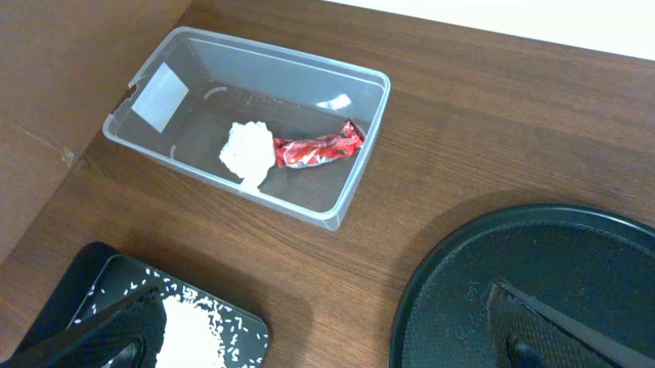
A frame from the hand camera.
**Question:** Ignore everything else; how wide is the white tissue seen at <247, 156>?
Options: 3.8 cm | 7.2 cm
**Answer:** 7.2 cm

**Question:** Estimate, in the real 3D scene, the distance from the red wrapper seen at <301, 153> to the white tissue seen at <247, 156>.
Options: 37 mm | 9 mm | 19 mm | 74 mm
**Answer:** 74 mm

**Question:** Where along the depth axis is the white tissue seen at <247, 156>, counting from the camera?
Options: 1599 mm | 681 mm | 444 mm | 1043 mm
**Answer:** 444 mm

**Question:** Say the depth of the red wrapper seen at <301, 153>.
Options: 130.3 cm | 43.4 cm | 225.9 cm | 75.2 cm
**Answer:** 43.4 cm

